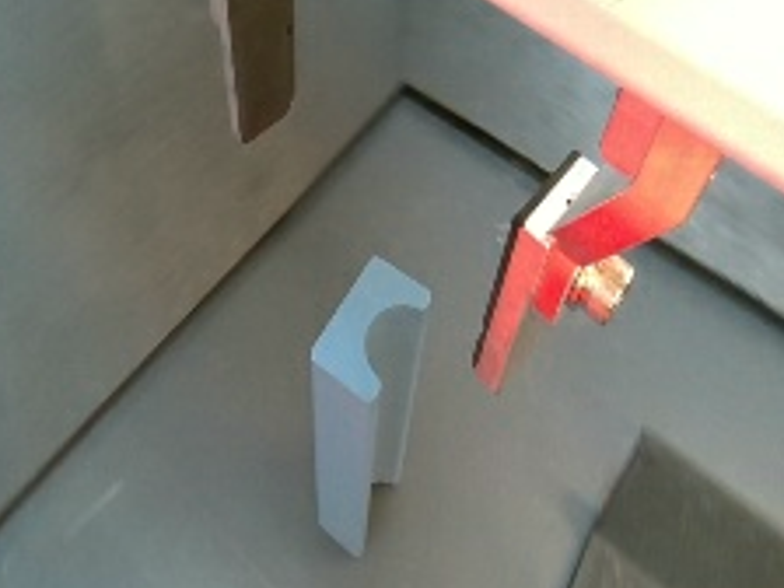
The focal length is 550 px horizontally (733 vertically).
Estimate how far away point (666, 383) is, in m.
0.282
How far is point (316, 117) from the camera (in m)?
0.339
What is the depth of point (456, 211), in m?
0.337
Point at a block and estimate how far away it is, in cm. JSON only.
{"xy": [365, 365], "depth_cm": 16.7}
